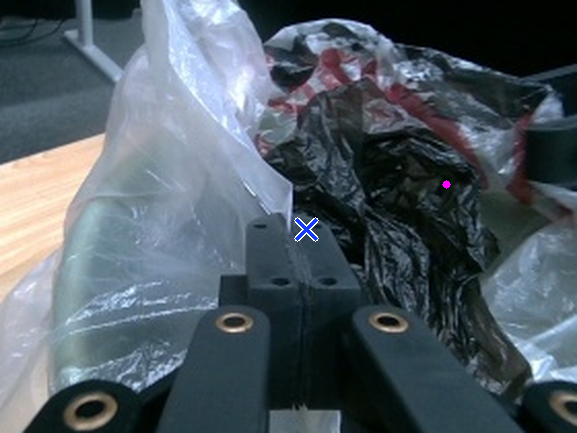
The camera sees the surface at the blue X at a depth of 111 millimetres.
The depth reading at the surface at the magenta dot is 195 millimetres.
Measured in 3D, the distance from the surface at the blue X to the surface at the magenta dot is 105 millimetres.
